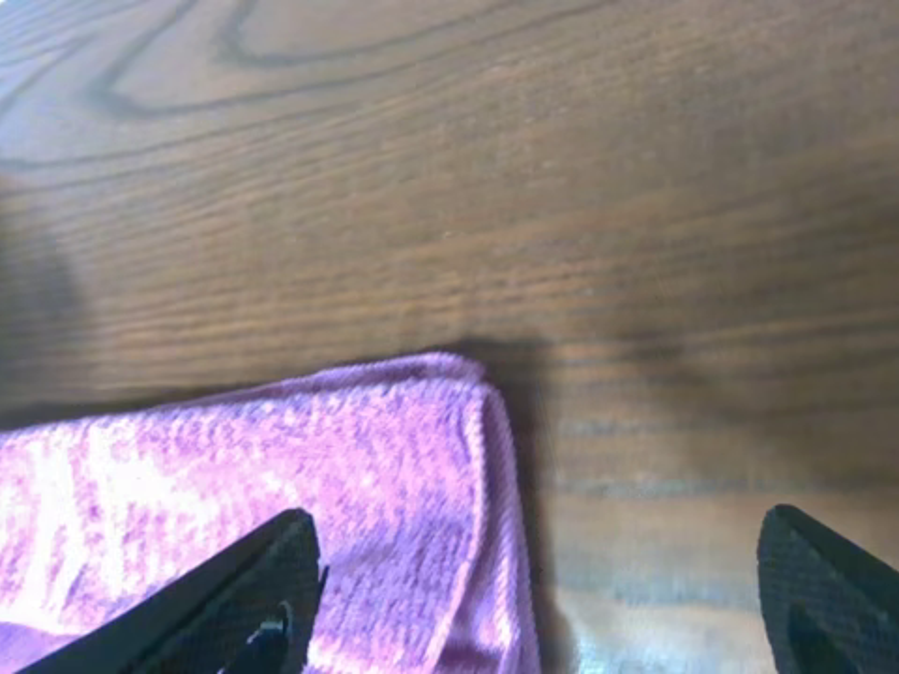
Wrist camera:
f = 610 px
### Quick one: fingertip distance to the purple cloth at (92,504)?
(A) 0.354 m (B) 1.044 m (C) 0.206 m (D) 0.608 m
C

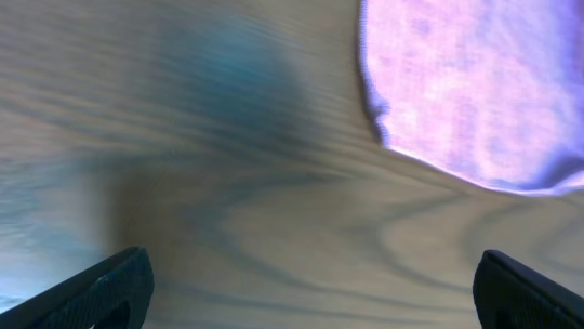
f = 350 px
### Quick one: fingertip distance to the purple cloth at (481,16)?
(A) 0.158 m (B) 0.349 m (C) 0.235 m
B

